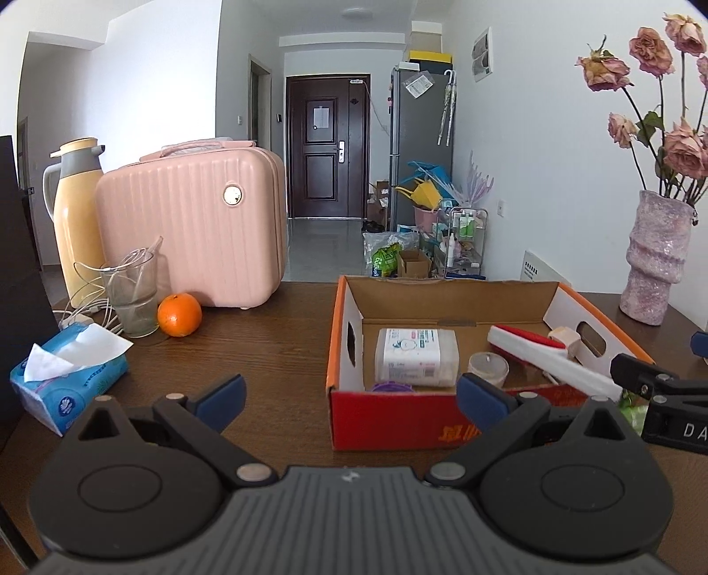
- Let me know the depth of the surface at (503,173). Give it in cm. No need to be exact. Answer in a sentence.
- The z-distance from the camera to the surface at (503,173) is 164 centimetres.
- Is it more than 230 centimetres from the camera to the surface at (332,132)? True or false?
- true
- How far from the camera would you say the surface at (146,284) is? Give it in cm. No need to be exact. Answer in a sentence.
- The distance from the camera to the surface at (146,284) is 41 centimetres.
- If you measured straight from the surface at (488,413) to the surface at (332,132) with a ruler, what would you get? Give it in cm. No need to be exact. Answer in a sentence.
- A string stretched from the surface at (488,413) to the surface at (332,132) would measure 473 centimetres.
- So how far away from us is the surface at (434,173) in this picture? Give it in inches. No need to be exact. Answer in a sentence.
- Relative to the camera, the surface at (434,173) sits at a depth of 94 inches.
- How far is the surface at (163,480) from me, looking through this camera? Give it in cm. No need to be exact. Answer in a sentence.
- The surface at (163,480) is at a depth of 5 centimetres.
